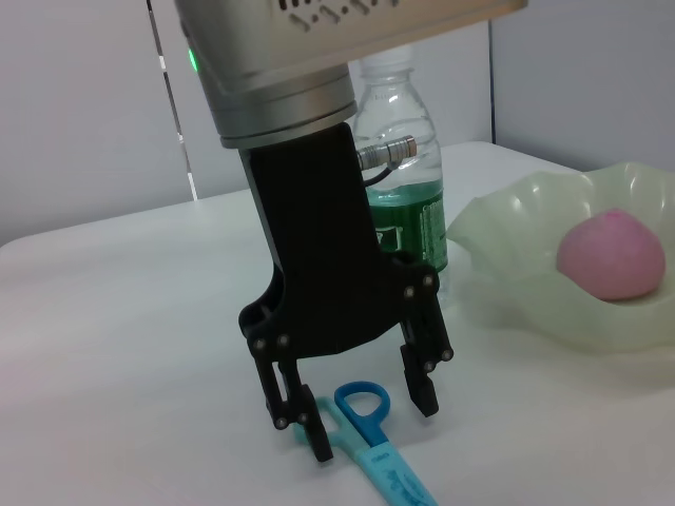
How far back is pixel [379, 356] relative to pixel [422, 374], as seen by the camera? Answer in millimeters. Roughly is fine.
84

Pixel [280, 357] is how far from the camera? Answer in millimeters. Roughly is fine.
269

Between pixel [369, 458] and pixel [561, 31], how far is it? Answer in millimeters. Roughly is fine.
551

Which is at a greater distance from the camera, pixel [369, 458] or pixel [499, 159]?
pixel [499, 159]

